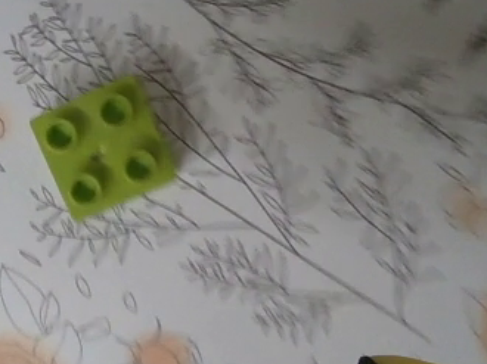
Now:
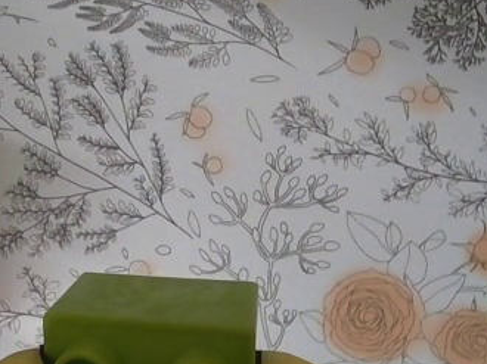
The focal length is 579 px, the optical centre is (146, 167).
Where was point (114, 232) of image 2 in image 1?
out of view
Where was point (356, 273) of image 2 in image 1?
out of view
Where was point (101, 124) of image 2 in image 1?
out of view
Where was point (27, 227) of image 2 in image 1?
out of view
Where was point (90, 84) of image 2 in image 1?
out of view
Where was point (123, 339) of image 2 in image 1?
moved
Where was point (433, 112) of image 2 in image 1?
out of view
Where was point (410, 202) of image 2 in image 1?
out of view
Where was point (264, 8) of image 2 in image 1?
out of view
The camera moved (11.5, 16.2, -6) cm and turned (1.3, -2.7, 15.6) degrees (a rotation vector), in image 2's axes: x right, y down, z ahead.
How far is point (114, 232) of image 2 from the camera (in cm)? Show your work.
Match in image 1: out of view, so can't triangulate
Depth: about 24.5 cm
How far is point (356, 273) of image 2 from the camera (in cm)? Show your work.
Match in image 1: out of view, so can't triangulate
Depth: about 23.5 cm
